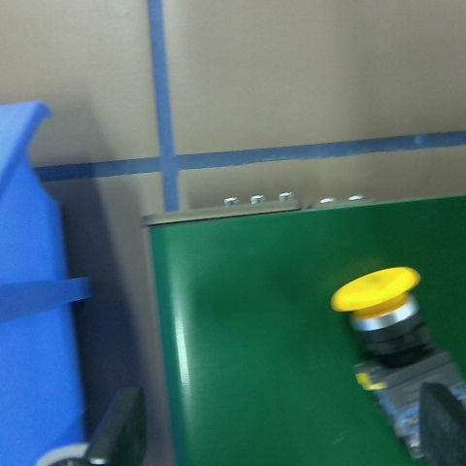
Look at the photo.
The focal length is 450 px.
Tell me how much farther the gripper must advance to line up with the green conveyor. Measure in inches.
2.3
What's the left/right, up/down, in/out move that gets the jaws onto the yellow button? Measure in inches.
1.9 right, 0.9 up, 2.3 forward
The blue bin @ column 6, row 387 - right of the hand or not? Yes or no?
no
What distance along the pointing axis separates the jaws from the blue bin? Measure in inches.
0.9
